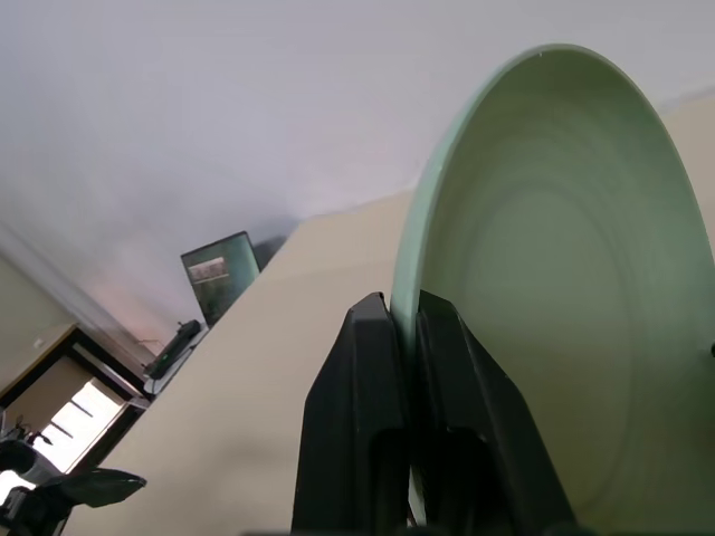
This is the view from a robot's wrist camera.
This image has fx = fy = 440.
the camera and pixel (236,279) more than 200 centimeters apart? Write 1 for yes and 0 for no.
0
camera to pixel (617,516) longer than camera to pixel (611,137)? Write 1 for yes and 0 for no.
0
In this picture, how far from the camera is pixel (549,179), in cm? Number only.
14.6
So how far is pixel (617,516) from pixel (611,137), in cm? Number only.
12.7
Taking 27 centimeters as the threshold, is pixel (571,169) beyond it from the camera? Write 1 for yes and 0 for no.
0
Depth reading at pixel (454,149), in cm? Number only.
9.0
